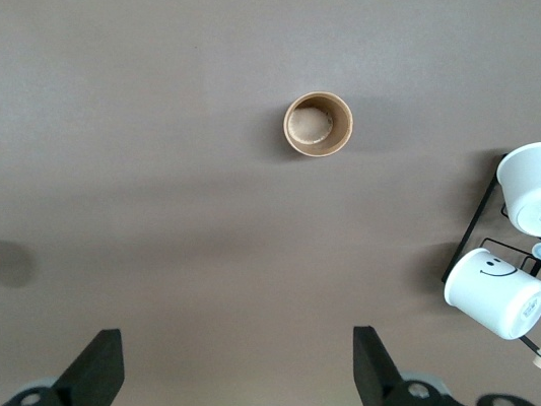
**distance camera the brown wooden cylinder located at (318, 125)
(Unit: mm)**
Around 583 millimetres

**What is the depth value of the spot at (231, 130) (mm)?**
Around 594 millimetres

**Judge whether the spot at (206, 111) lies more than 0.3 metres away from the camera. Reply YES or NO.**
YES

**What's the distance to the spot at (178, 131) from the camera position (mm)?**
Around 597 millimetres

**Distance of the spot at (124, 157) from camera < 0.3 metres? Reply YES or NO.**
NO

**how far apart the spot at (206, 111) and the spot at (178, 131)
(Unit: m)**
Around 0.054 metres

